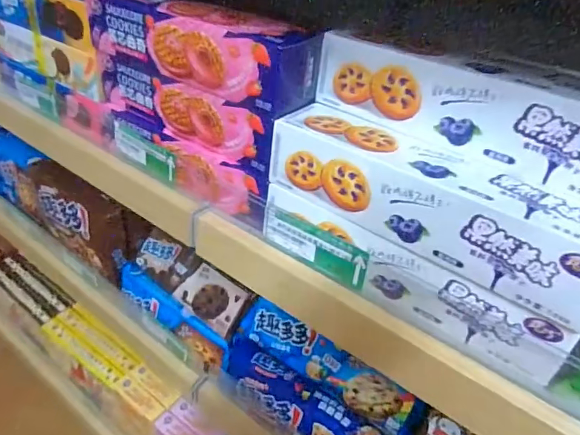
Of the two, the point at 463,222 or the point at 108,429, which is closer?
the point at 463,222

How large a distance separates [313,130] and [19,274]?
813mm

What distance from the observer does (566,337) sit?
28.3 cm

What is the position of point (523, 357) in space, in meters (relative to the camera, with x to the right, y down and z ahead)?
(0.150, 0.090, 0.302)

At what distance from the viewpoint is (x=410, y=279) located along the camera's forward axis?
12.90 inches

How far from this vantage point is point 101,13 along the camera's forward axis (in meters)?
0.394

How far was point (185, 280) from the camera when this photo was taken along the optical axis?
595 mm

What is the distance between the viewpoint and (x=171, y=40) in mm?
358

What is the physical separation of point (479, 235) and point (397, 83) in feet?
0.398

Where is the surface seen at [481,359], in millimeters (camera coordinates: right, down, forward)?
(131, 97, 322)

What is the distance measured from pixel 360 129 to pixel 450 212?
0.093 metres

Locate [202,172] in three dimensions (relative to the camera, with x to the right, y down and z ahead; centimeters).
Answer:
(-8.3, -4.2, 41.3)

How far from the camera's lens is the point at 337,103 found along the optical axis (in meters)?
0.357

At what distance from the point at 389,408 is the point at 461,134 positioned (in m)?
0.303

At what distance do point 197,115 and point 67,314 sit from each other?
2.040 ft

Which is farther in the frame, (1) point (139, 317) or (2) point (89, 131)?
(1) point (139, 317)

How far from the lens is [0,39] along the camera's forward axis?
0.541 metres

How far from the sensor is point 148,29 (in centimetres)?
36.9

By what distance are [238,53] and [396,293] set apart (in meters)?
0.214

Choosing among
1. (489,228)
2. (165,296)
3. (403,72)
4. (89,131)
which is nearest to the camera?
(489,228)

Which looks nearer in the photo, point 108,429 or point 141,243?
point 141,243

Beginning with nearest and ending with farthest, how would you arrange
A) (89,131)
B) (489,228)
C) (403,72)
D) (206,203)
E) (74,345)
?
(489,228) → (403,72) → (206,203) → (89,131) → (74,345)

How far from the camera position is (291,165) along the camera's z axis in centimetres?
34.3
